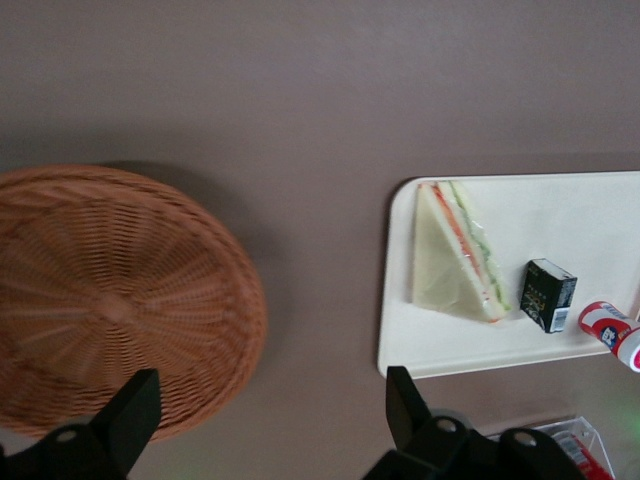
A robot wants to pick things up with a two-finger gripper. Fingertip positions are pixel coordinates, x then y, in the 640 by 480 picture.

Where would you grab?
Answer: [[530, 324], [556, 260]]

